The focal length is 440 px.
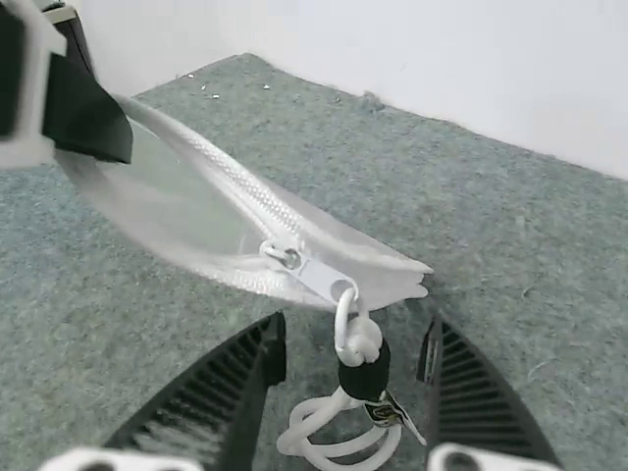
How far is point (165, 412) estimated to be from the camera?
0.284ft

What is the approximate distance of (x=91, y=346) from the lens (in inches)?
11.11

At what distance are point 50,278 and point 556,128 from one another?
0.432 metres

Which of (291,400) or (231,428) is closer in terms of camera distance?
(231,428)

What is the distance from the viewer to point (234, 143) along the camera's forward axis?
44.1 centimetres

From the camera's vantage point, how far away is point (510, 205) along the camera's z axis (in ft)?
1.092

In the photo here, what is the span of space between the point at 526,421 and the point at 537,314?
20.4cm

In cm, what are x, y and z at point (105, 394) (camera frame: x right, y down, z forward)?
(-12.6, 9.2, 25.8)

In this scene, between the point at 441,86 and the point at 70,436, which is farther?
the point at 441,86

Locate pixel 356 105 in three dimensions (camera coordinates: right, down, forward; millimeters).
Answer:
(36, -141, 479)

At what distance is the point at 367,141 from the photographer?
1.387 ft

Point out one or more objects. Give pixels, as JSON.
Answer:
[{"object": "black bead", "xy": [363, 378]}, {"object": "white cord", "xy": [343, 319]}]

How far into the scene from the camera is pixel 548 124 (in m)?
0.394

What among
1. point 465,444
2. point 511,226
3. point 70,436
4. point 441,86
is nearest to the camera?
point 465,444

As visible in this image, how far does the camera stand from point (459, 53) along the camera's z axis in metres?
0.412

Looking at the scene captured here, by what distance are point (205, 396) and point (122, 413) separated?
19.1 cm

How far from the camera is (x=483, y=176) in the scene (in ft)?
1.185

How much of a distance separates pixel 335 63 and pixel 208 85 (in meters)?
0.154
